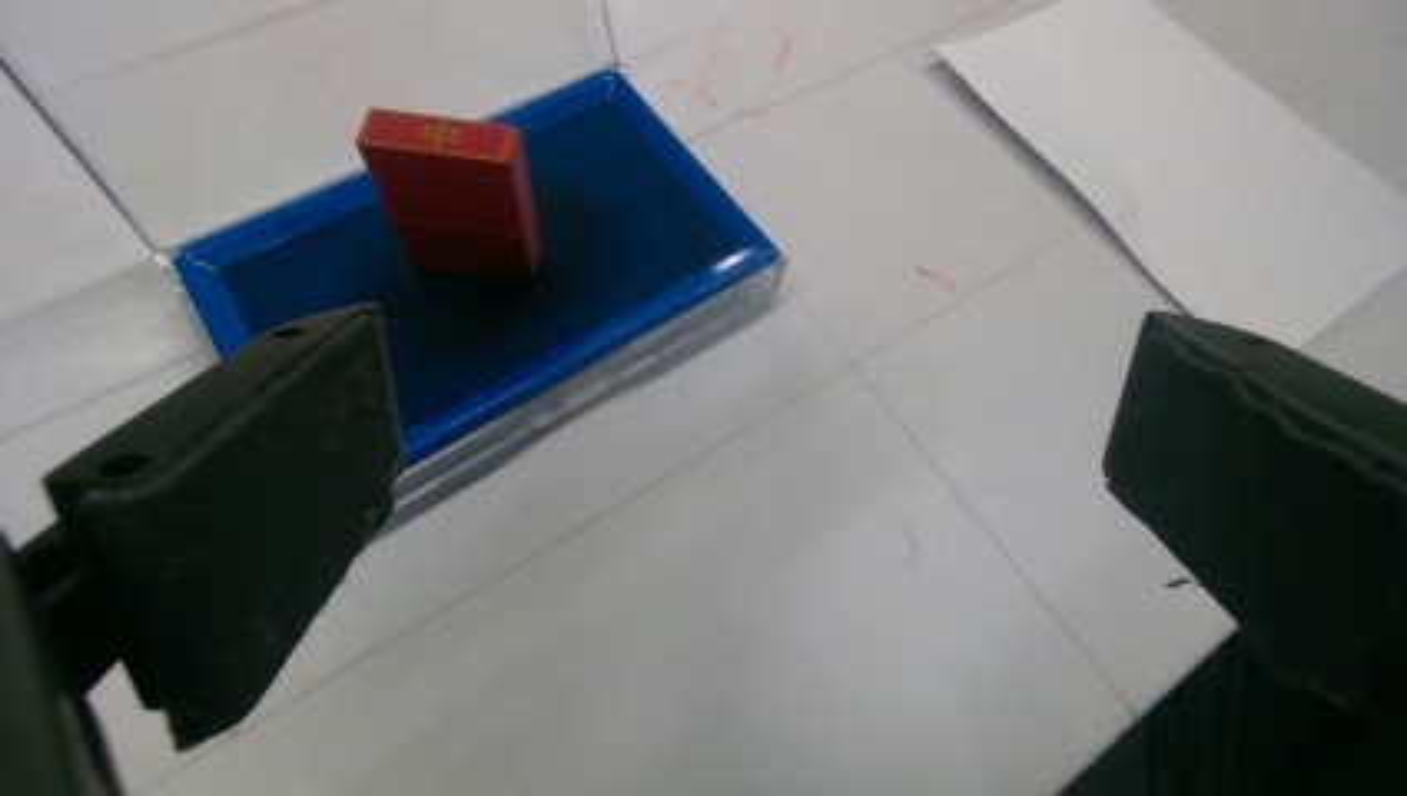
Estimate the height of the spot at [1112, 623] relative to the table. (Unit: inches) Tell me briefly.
The spot at [1112, 623] is 0.0 inches above the table.
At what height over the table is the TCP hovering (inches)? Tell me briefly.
To bring its tips level with the table, the hand must descend 3.0 inches.
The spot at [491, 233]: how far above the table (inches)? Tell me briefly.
The spot at [491, 233] is 1.2 inches above the table.
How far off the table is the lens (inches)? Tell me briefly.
The lens's height over the table is 6.7 inches.
